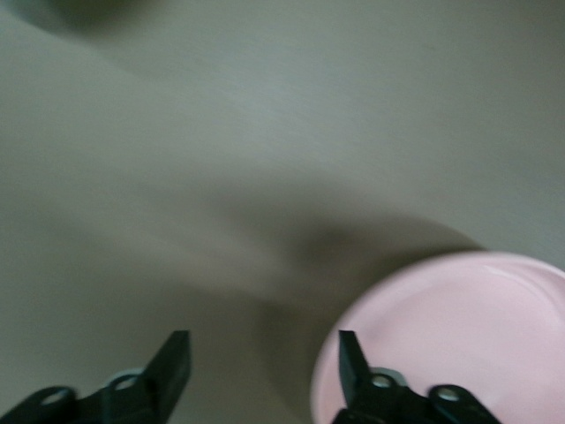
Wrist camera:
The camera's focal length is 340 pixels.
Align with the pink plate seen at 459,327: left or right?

right

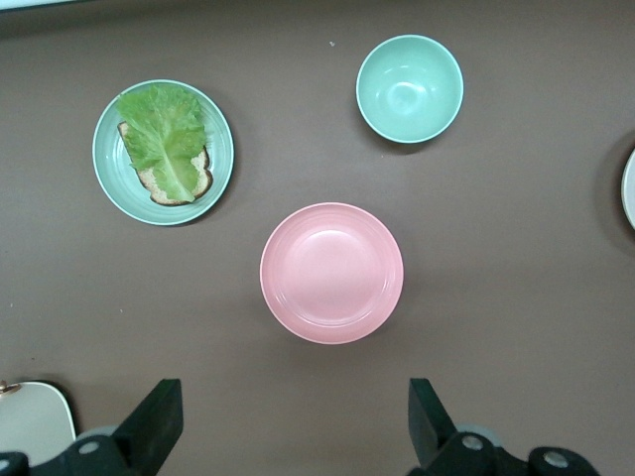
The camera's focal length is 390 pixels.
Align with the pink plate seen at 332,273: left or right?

right

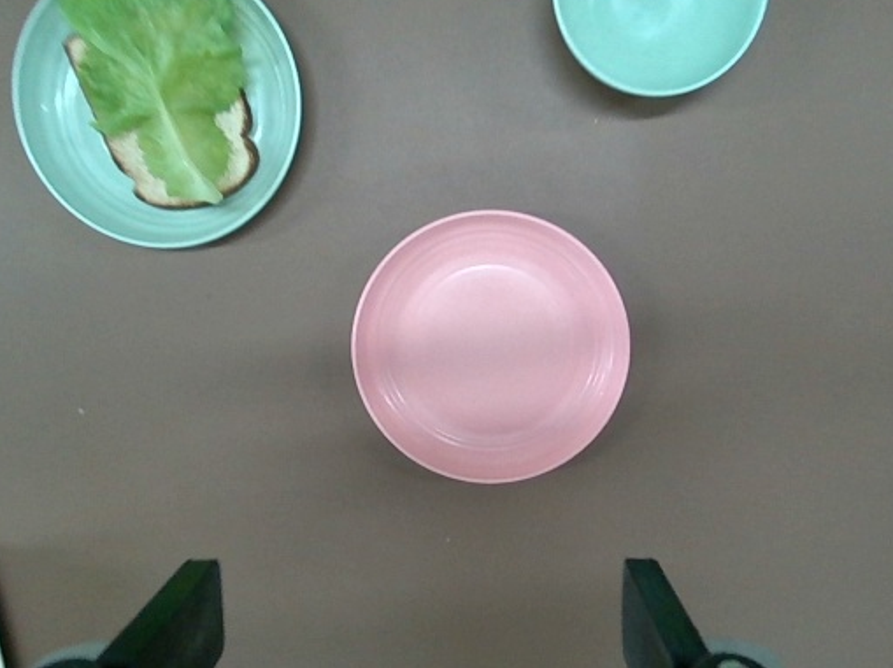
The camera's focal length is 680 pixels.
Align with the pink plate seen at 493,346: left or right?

right

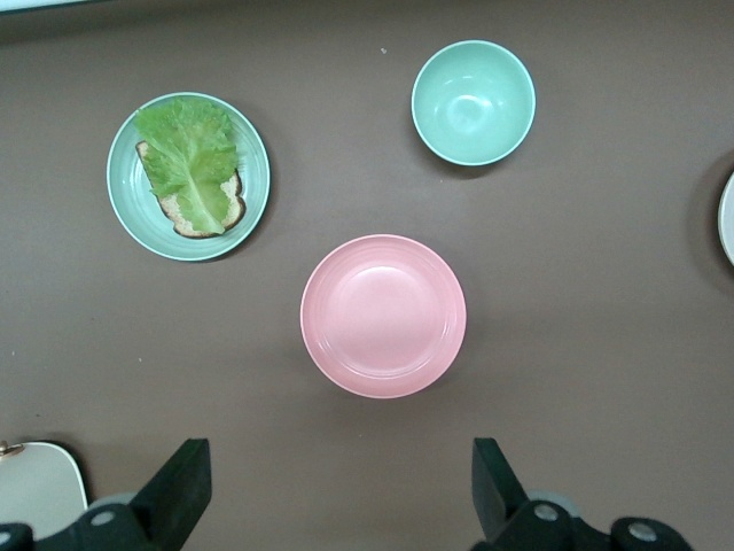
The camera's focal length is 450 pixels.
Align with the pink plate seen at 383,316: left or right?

right

